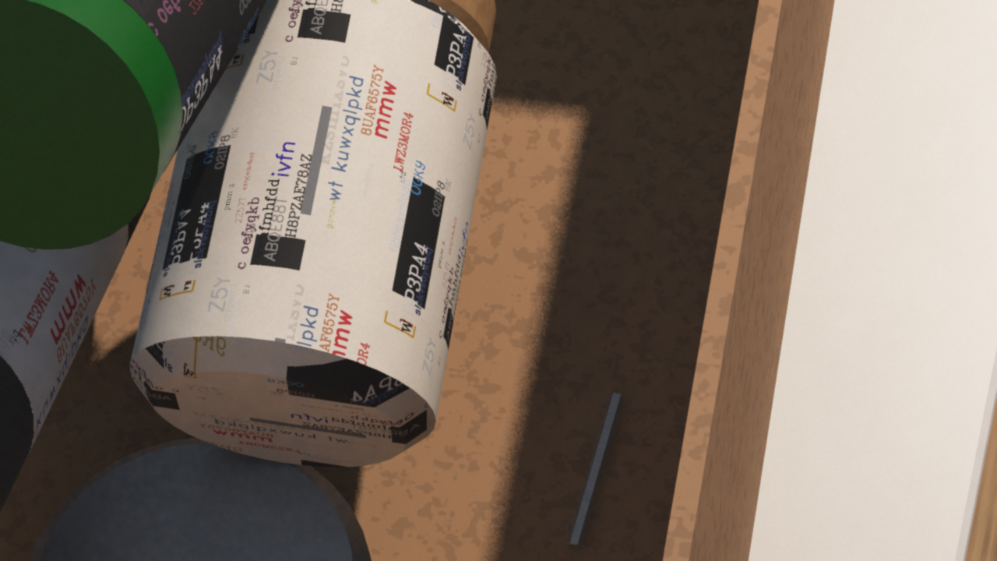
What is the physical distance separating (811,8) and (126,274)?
0.202 metres

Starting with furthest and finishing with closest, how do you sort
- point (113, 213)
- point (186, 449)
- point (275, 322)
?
point (186, 449) > point (275, 322) > point (113, 213)

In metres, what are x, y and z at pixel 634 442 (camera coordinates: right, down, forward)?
(0.035, 0.042, 0.731)

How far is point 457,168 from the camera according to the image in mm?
672

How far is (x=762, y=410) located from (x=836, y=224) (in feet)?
0.283

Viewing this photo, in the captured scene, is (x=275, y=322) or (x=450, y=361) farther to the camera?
(x=450, y=361)

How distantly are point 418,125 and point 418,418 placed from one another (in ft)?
0.224

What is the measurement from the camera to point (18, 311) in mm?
661

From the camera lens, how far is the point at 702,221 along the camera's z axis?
766 mm

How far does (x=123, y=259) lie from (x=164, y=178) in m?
0.028

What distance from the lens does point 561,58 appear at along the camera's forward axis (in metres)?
0.799

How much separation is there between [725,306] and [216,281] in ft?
0.459

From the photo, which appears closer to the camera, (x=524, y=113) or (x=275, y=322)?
(x=275, y=322)

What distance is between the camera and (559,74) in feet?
2.613

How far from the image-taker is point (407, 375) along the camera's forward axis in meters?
0.648

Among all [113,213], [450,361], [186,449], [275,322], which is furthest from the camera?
[450,361]

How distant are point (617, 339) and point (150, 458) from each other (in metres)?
0.130

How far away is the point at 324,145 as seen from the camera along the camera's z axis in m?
0.652

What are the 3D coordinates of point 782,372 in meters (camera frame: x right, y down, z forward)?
(0.074, 0.024, 0.743)

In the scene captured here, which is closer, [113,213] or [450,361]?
[113,213]

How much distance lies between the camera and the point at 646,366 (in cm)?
74.3

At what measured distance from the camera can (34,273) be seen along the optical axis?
0.671 m

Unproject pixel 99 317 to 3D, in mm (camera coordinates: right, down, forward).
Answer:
(-107, 10, 763)
